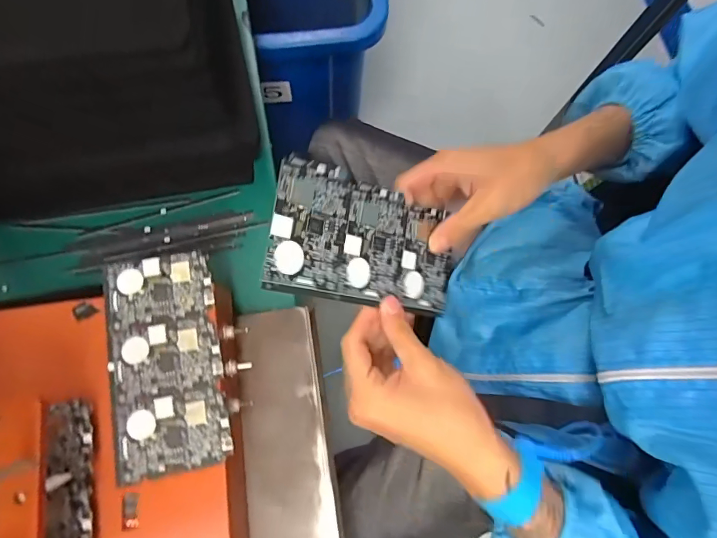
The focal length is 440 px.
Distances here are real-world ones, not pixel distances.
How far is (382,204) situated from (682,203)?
194mm

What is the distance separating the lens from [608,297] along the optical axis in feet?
1.038

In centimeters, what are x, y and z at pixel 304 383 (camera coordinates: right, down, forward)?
(-5.1, 10.6, 42.5)

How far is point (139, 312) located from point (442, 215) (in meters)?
0.258

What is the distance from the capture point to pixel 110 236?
45.4cm

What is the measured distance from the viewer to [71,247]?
0.452 meters

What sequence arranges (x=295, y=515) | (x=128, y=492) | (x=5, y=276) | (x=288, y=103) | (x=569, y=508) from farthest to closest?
(x=288, y=103), (x=5, y=276), (x=295, y=515), (x=128, y=492), (x=569, y=508)

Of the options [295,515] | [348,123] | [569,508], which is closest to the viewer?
[569,508]

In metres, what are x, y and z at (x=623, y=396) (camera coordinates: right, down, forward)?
(0.166, 0.078, 0.281)

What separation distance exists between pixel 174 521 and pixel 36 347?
0.563 feet

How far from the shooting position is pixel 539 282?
0.431m

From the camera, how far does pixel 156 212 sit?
0.458 m

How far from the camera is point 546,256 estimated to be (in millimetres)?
429

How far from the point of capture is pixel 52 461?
329 mm

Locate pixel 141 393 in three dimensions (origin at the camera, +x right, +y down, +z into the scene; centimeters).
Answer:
(-16.8, 9.4, 34.9)

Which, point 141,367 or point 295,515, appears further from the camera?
point 295,515

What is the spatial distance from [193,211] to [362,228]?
237 mm

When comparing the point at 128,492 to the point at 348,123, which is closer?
the point at 128,492

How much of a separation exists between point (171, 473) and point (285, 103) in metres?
0.653

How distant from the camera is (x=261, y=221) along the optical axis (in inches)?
18.01

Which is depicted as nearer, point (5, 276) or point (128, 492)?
point (128, 492)

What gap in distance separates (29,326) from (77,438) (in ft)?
0.330

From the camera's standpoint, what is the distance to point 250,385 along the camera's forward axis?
414mm
